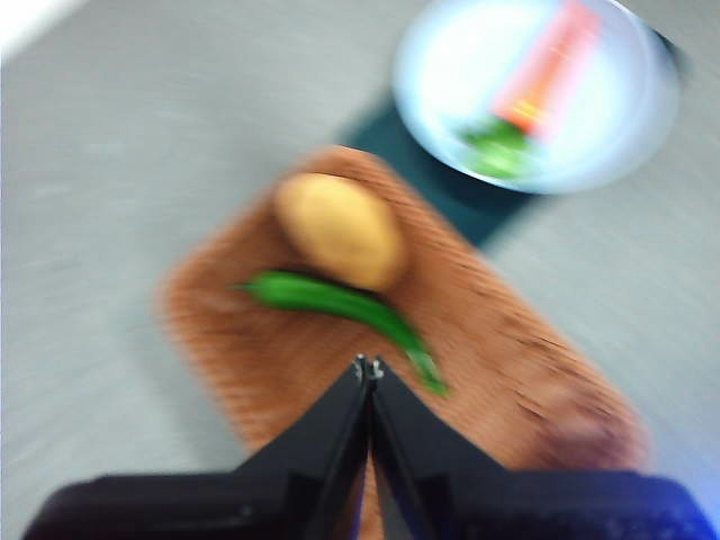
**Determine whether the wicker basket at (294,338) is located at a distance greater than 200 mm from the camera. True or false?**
true

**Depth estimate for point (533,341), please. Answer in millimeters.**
about 324 mm

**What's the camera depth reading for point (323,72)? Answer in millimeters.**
about 494 mm

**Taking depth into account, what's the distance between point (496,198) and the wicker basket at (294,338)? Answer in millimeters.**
about 200 mm

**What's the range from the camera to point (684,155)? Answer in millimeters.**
about 405 mm

